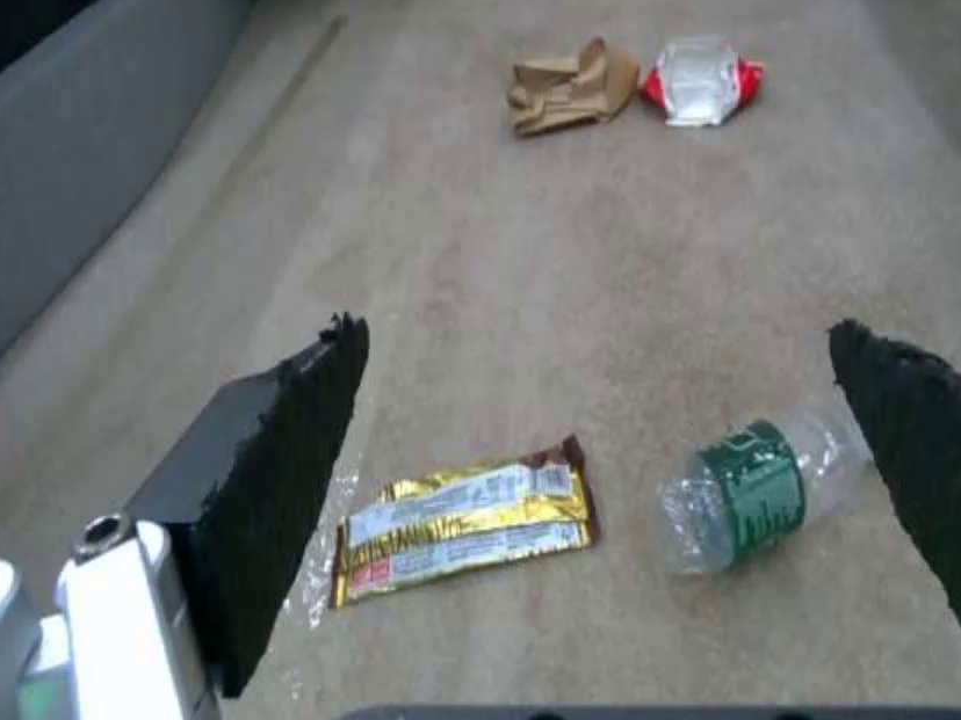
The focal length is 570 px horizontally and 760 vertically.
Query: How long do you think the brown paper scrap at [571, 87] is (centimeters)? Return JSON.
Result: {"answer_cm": 18.2}
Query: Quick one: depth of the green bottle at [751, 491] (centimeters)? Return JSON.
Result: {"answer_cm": 34.6}
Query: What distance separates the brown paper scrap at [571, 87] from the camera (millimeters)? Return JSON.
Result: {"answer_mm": 739}
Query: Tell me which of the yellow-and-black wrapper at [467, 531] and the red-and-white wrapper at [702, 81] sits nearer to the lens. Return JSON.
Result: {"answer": "yellow-and-black wrapper"}
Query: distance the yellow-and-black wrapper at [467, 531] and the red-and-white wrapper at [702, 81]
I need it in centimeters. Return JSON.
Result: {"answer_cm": 51.1}
